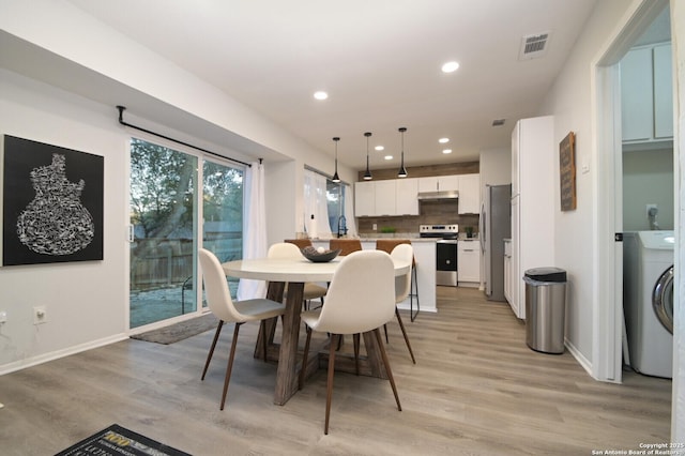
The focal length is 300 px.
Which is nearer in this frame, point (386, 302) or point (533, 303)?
point (386, 302)

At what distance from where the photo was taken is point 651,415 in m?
1.58

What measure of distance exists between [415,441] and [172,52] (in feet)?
10.8

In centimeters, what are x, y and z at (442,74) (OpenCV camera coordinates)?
(98, -150, 295)

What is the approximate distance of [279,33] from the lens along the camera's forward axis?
235cm

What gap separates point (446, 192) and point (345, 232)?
2218 mm

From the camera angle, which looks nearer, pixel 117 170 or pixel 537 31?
pixel 537 31

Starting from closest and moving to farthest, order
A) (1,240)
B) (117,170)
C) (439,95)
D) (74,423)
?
(74,423) < (1,240) < (117,170) < (439,95)

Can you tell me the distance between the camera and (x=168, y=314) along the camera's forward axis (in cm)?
344

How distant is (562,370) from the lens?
7.04 ft

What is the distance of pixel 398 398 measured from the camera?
171cm

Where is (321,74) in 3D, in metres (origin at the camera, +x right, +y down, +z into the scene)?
(-0.20, -1.49, 2.94)

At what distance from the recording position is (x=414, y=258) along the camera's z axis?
390 cm

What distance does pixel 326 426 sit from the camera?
148 cm

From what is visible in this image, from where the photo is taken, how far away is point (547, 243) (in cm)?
300

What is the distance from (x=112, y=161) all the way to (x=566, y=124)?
13.4 ft

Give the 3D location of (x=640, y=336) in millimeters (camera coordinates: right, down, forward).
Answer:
(2012, 733, 2043)

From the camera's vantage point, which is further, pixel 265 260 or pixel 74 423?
pixel 265 260

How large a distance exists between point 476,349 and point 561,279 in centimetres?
89

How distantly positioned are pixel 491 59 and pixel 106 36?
10.2 feet

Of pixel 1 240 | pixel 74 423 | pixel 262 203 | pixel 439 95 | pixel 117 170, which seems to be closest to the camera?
pixel 74 423

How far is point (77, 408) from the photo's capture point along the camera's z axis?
1.70 meters

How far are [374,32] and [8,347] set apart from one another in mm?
3558
